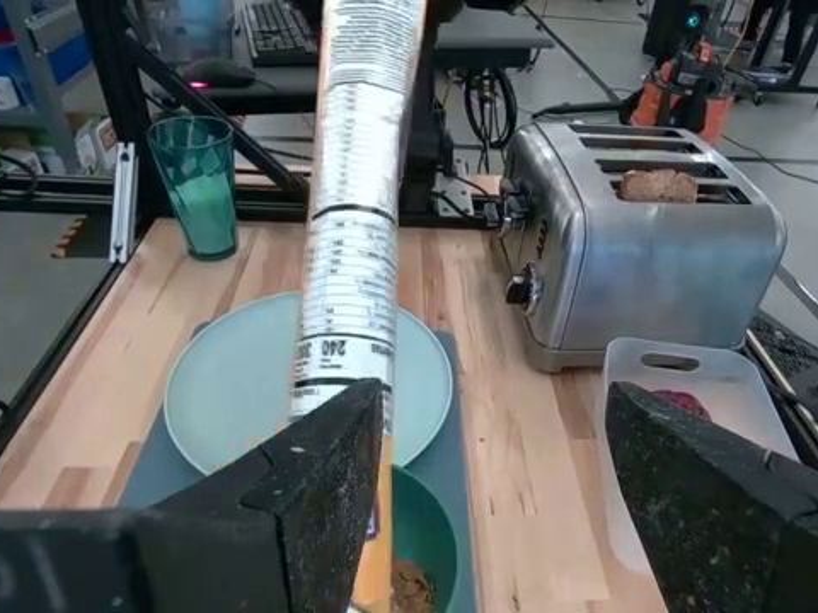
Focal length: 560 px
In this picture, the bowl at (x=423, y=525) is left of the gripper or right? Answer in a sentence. From the hand's current position, the bowl at (x=423, y=525) is to the left.
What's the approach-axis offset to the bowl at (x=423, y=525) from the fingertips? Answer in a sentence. Ignoring sideways offset, the bowl at (x=423, y=525) is ahead of the fingertips along the tool axis by 0.22 m.
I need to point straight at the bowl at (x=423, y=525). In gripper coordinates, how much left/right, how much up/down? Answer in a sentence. The sideways and vertical offset from the gripper's axis to the bowl at (x=423, y=525) is 0.03 m left and 0.22 m down.
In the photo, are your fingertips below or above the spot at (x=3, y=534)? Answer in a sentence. In the photo, the fingertips are above the spot at (x=3, y=534).
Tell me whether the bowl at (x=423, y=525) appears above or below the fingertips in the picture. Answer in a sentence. The bowl at (x=423, y=525) appears below the fingertips in the picture.
